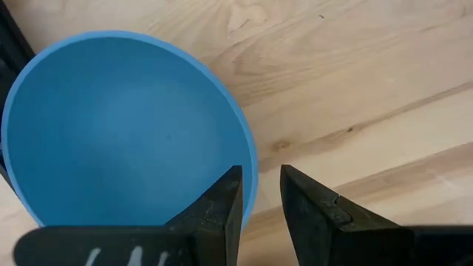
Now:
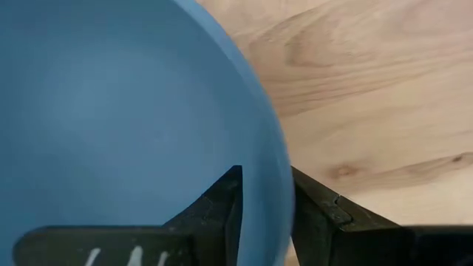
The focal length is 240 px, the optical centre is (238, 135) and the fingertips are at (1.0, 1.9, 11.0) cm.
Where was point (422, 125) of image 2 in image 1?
[325, 108]
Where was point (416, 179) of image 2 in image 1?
[329, 146]
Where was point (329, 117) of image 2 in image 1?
[265, 107]
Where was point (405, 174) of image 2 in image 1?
[321, 143]
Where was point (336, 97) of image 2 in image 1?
[268, 94]
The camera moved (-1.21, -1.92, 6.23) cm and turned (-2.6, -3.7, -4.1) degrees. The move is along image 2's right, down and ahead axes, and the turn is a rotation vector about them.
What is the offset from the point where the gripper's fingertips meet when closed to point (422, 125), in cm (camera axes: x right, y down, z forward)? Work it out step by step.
Same point in image 1: (325, 108)
Lens distortion: small
With the camera's turn undone = (325, 108) rotated by (2.6, 3.7, 4.1) degrees = (346, 103)
Parallax in x = 346 - 422 = -76 px
Pixels from centre = 346 - 238 = 108 px
Depth = (focal length * move right - pixels from centre * move ahead) / parallax = (240 * (-1.21) - 108 * 6.23) / (-76) = (-290.4 - 672.84) / (-76) = -963.24 / (-76) = 12.7 cm
Right of the camera ≈ 9.9 cm
Down from the camera ≈ -0.5 cm
Offset = (right, down, depth) - fingertips = (9.9, -0.5, 12.7) - (1.0, 1.9, 11.0) = (8.9, -2.4, 1.7) cm
Would the fingertips close on that exact spot? no
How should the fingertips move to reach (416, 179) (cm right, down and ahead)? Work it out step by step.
Same point in image 1: (329, 146)
Lens distortion: small
With the camera's turn undone = (329, 146) rotated by (2.6, 3.7, 4.1) degrees = (346, 142)
Parallax in x = 346 - 416 = -70 px
Pixels from centre = 346 - 238 = 108 px
Depth = (focal length * move right - pixels from centre * move ahead) / parallax = (240 * (-1.21) - 108 * 6.23) / (-70) = (-290.4 - 672.84) / (-70) = -963.24 / (-70) = 13.8 cm
Right of the camera ≈ 10.4 cm
Down from the camera ≈ 2.6 cm
Offset = (right, down, depth) - fingertips = (10.4, 2.6, 13.8) - (1.0, 1.9, 11.0) = (9.4, 0.7, 2.8) cm
Would the fingertips close on that exact spot? no
